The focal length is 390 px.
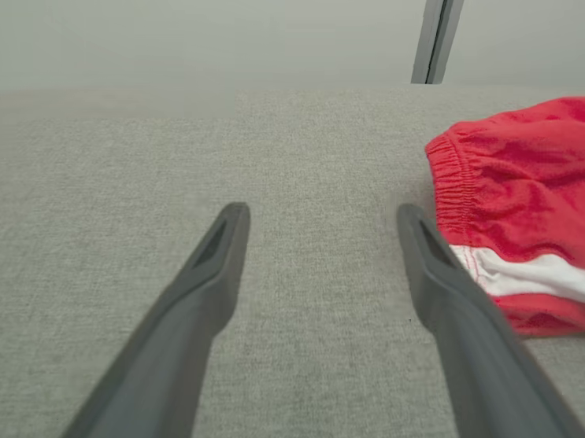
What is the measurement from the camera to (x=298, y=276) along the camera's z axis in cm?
20.4

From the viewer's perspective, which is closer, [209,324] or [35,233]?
[209,324]

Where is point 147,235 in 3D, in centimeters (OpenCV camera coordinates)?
(-8.1, 0.9, 22.9)

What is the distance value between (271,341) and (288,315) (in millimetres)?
15

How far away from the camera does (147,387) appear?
63mm

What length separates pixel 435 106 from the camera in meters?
0.355

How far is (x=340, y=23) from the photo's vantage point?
0.632 meters

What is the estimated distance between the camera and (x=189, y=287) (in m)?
0.079

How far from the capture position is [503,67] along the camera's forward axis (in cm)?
68.1

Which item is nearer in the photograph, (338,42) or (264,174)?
(264,174)

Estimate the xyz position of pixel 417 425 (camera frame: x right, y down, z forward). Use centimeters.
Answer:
(5.0, 8.3, 15.6)

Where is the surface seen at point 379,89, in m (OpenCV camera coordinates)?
(0.094, -0.140, 0.400)

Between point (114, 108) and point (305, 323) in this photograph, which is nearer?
point (305, 323)

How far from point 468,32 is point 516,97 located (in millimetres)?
350

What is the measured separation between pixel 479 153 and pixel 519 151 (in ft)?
0.066

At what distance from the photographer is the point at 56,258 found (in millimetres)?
221

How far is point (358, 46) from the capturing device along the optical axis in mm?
656

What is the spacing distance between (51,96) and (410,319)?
16.02 inches

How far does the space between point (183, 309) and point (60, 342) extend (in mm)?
143

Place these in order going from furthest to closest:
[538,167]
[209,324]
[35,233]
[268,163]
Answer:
1. [268,163]
2. [35,233]
3. [538,167]
4. [209,324]

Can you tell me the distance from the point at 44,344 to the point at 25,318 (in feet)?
0.066

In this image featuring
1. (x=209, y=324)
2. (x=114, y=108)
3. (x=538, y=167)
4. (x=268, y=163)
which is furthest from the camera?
(x=114, y=108)

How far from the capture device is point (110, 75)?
0.707 m
